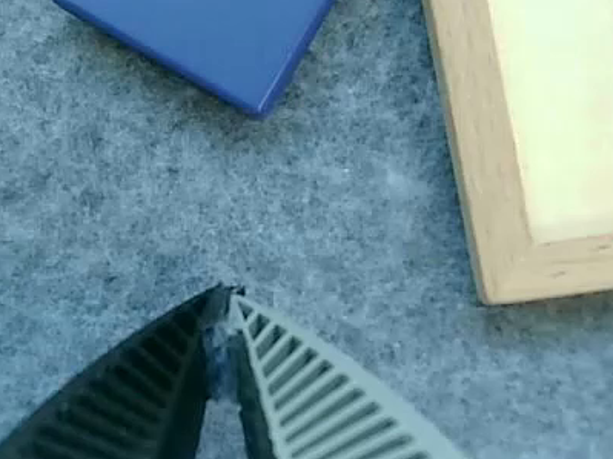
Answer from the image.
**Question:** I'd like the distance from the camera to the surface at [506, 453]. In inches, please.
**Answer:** About 5.1 in.

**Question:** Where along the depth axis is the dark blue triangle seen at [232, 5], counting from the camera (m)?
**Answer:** About 0.125 m.

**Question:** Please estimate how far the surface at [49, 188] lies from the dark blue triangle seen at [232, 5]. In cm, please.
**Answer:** About 5.1 cm.

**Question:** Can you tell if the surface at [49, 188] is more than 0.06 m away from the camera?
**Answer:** Yes.

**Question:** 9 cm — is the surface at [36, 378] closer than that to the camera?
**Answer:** No.

